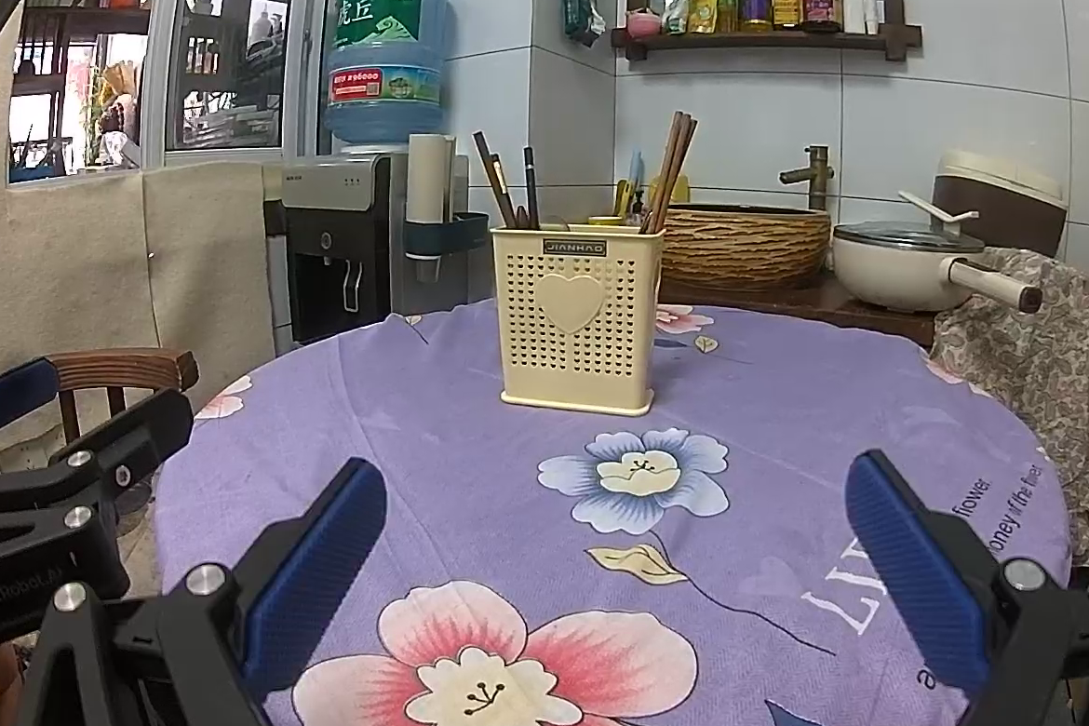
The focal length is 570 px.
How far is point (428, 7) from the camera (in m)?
1.03
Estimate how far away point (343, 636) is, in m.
0.20
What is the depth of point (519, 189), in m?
1.16
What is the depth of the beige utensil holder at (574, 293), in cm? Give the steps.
True span ≈ 13.3 cm
Edges: (498, 312), (654, 323)
Span in the image = √((654 − 498)² + (323 − 312)²) = 156 px
Depth = focal length × true span / span in the image = 570 × 13.3 / 156 = 48.6 cm
